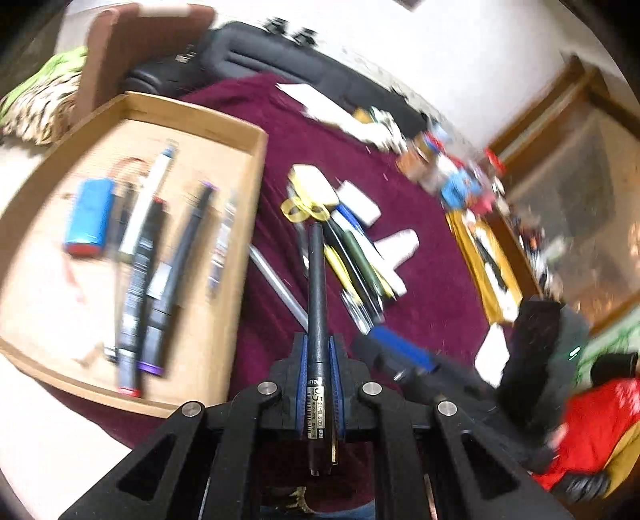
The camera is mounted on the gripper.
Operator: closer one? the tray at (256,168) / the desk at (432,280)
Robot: tray
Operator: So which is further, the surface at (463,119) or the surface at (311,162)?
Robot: surface at (463,119)
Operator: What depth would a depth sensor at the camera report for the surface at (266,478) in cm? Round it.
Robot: 12
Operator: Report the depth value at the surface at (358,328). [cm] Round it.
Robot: 23
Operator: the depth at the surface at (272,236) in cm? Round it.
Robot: 24
